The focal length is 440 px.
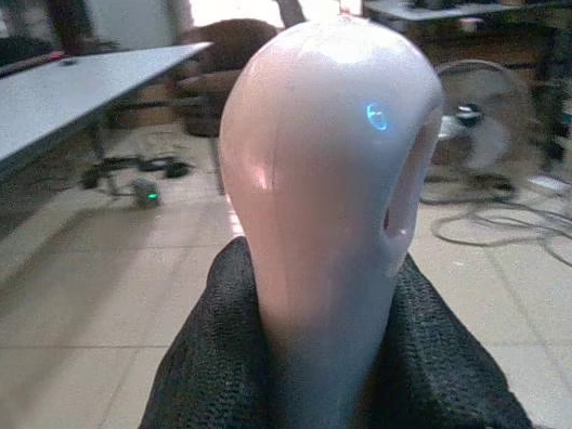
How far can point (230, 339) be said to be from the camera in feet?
0.209

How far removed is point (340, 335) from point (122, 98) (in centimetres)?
112.3

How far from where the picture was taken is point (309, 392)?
0.221 feet

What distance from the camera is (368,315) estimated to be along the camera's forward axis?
0.062 meters

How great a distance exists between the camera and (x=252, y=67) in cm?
7.2

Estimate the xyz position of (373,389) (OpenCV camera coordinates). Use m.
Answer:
(0.015, 0.030, 0.076)

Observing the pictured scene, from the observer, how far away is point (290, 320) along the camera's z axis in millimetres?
62

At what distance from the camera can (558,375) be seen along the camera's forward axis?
97.2cm

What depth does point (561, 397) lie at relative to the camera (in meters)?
0.929

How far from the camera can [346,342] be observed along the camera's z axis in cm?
6.3

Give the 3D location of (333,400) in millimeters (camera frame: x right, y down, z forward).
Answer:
(7, 29, 68)

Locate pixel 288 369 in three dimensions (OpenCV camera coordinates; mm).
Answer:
(0, 24, 66)

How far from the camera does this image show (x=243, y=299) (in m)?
0.069

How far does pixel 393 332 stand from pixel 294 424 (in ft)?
0.074

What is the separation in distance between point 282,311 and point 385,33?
0.149 feet
